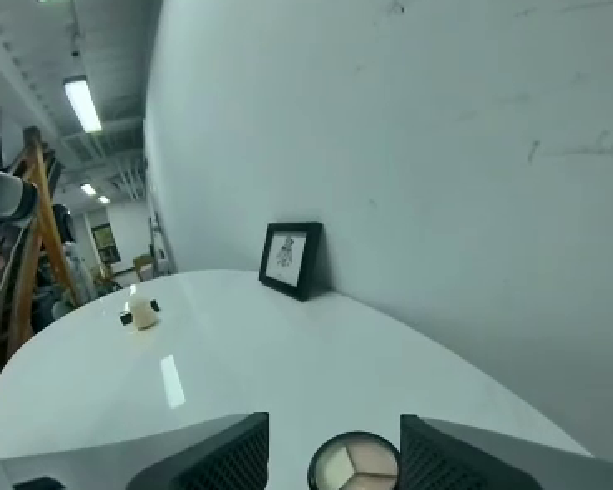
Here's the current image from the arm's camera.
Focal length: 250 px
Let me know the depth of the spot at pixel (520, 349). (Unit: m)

0.155

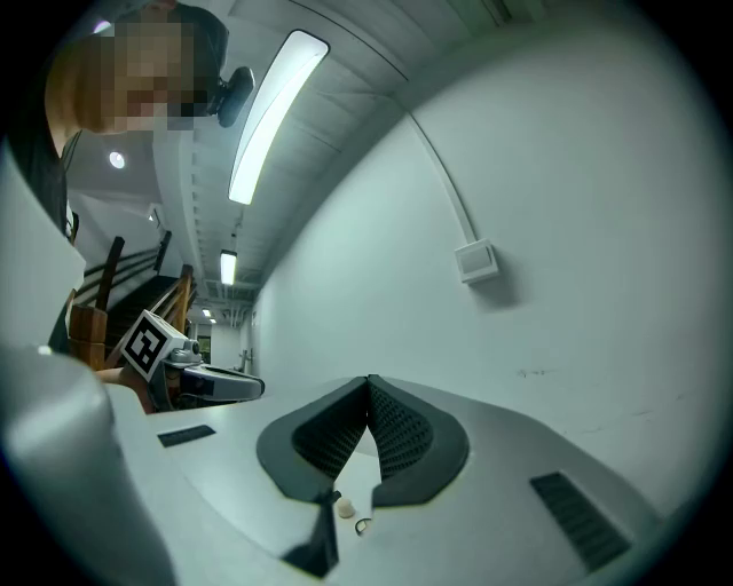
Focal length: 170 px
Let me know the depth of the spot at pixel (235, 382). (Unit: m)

0.175

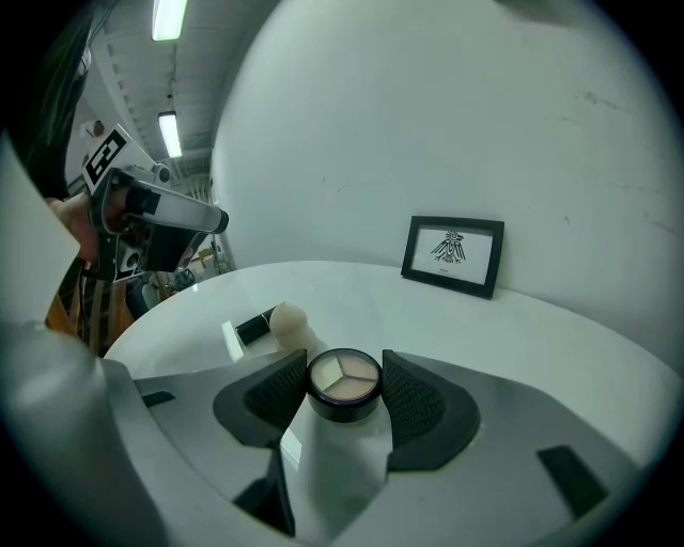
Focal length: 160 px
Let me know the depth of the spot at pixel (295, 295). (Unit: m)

0.271

